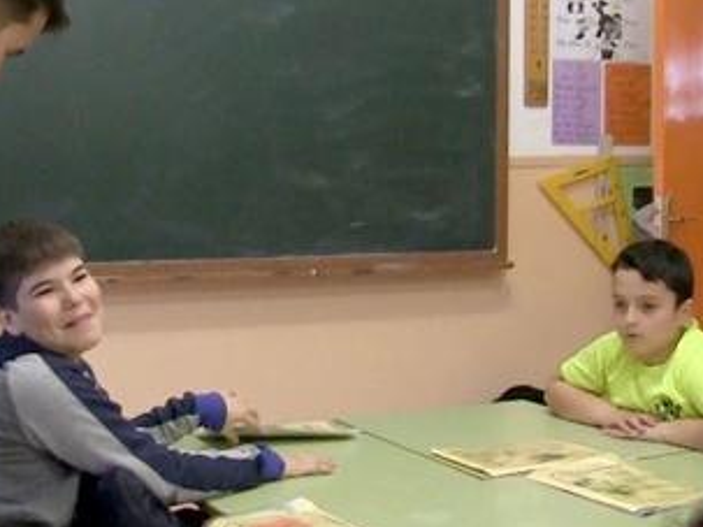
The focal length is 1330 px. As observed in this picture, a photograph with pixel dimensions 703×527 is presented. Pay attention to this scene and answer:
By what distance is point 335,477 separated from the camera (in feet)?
8.01

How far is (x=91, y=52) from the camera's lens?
403 centimetres

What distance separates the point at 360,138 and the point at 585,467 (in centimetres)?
220

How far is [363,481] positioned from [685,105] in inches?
112

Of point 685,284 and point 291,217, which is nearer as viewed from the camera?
point 685,284

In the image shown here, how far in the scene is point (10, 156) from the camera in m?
3.95

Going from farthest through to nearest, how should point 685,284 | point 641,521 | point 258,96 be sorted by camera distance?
point 258,96
point 685,284
point 641,521

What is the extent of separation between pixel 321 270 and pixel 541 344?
100 cm

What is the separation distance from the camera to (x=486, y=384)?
15.8ft

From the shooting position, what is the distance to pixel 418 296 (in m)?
4.67

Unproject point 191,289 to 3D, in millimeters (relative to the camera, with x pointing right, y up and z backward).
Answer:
(-513, -81, -4265)

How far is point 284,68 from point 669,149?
1.45 metres

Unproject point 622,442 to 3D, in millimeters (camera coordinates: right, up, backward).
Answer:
(561, -369, -2751)

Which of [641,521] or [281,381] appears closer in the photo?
[641,521]

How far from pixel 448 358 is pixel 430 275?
31cm

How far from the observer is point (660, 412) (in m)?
2.90

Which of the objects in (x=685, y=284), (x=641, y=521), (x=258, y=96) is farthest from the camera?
(x=258, y=96)

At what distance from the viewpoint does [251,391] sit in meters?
4.38

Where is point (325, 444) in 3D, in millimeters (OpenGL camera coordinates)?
(-52, -371, -2741)

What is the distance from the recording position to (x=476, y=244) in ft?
15.4

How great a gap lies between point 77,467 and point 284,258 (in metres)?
2.21

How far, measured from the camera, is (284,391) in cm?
445

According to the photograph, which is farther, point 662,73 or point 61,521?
point 662,73
